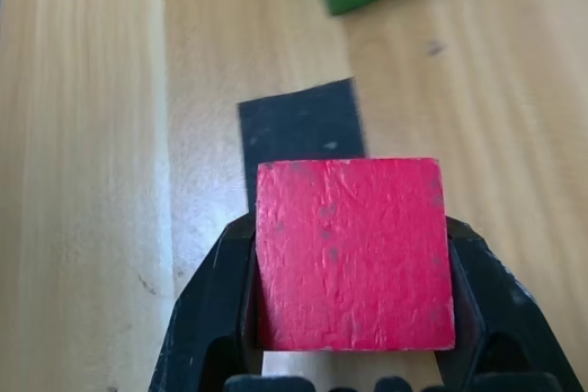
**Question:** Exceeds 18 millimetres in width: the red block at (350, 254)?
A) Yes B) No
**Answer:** A

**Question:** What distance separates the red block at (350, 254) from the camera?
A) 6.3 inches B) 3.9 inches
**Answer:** B

